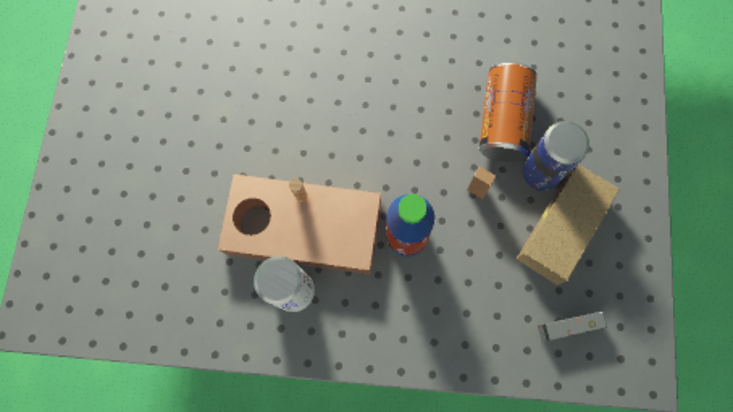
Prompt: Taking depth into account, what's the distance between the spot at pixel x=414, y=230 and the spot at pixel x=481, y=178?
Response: 14 centimeters

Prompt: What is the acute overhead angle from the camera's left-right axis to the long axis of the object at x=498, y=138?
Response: 80°

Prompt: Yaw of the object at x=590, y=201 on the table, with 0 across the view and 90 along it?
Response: 56°

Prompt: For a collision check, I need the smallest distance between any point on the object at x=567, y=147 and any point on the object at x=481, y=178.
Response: 5 centimeters

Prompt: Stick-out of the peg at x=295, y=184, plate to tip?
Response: 6 centimeters

